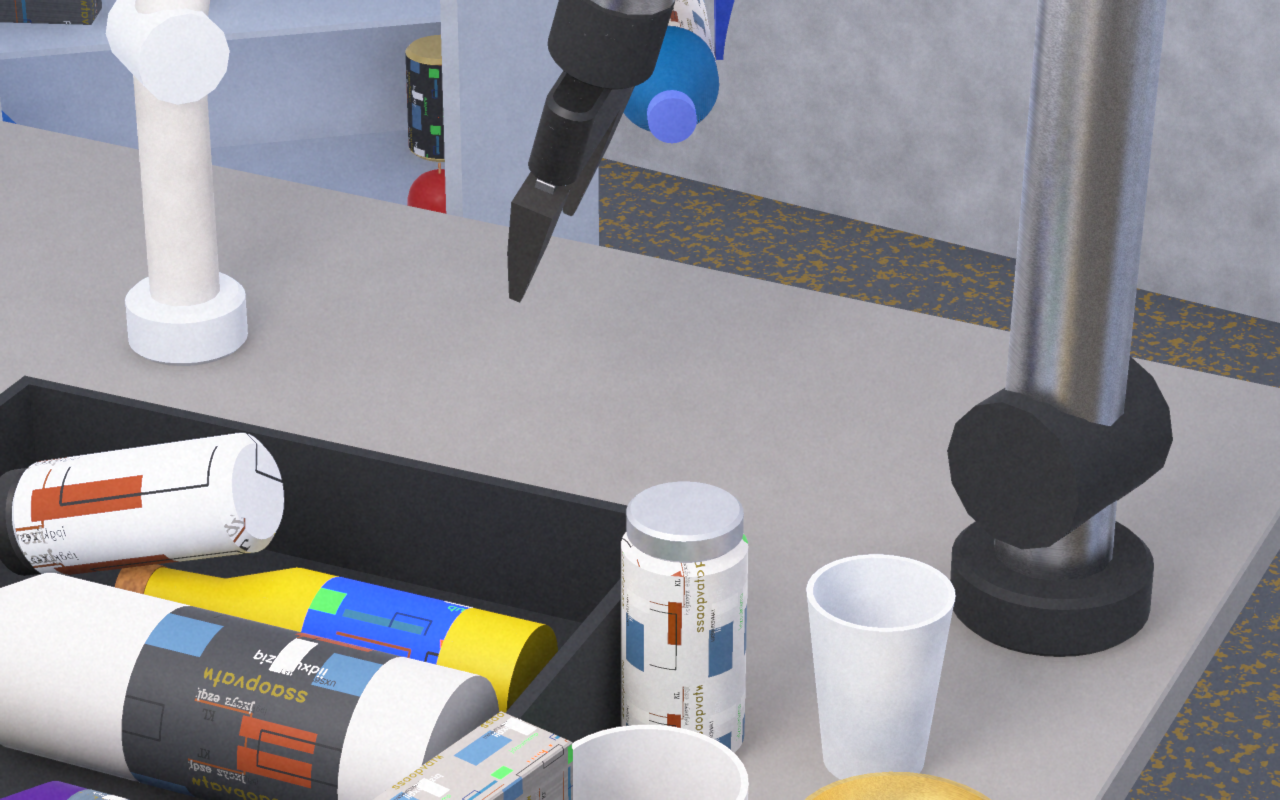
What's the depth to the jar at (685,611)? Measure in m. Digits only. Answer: 1.52
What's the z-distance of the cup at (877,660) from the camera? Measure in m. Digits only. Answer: 1.51
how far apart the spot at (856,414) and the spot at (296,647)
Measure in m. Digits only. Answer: 0.51
